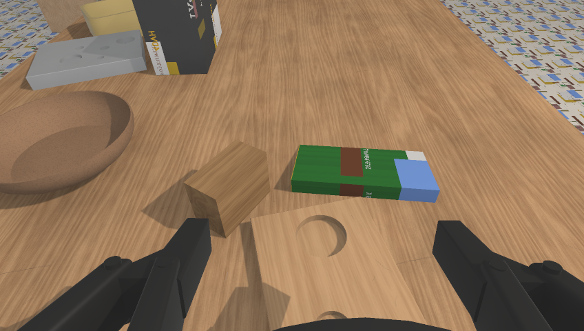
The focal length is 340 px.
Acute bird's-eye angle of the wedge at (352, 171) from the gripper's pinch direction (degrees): 6
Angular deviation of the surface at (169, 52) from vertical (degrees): 0
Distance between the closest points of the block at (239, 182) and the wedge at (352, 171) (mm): 15
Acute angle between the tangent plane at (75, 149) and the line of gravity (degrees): 90
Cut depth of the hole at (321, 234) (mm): 5
